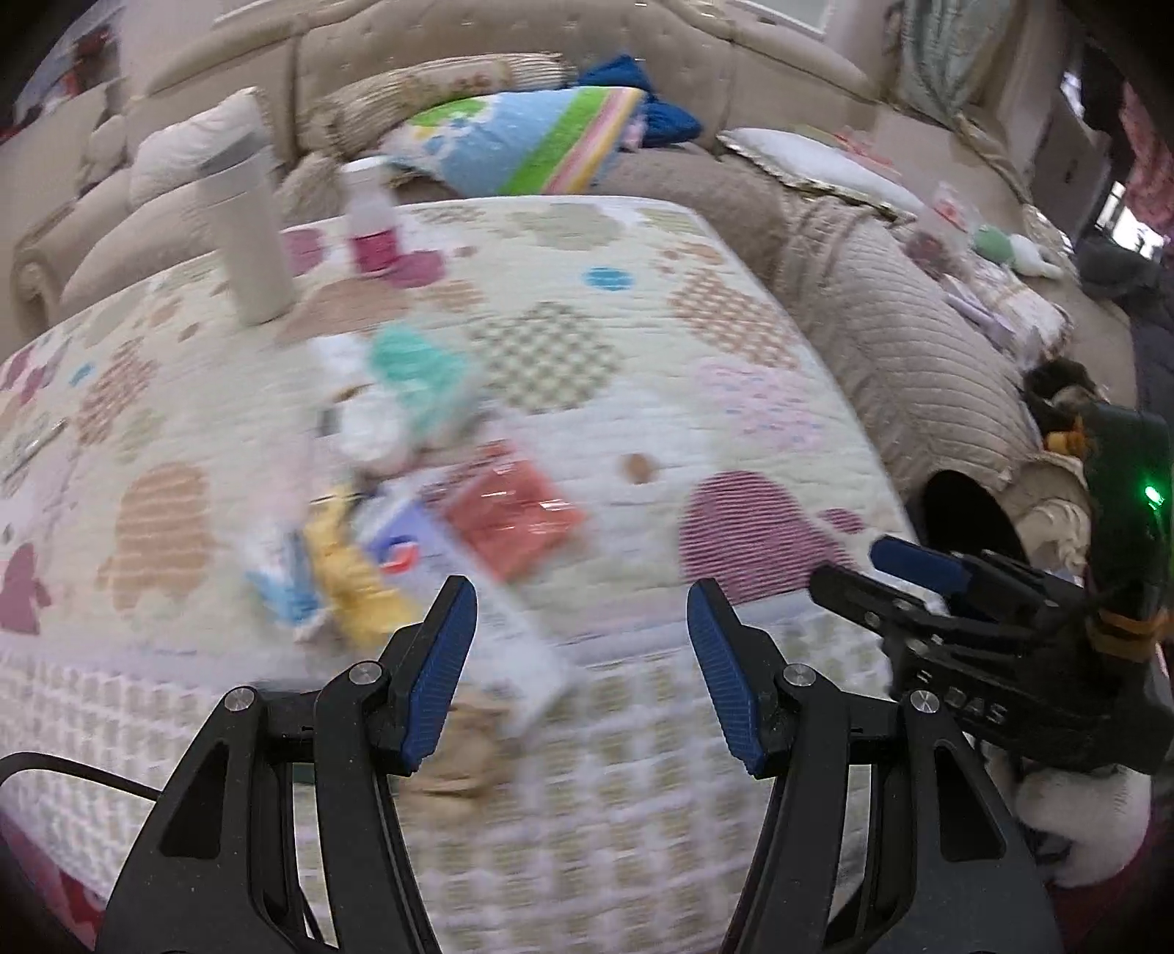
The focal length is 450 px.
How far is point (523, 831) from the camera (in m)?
0.15
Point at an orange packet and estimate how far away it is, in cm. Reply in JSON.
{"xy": [514, 514], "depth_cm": 22.4}
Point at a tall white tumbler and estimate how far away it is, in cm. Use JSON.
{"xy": [246, 235], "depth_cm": 24.0}
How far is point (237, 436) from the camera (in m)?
0.24
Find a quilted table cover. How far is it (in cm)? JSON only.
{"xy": [558, 309], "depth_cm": 34.2}
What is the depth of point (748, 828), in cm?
15.9
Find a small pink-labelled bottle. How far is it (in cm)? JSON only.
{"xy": [371, 221], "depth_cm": 30.7}
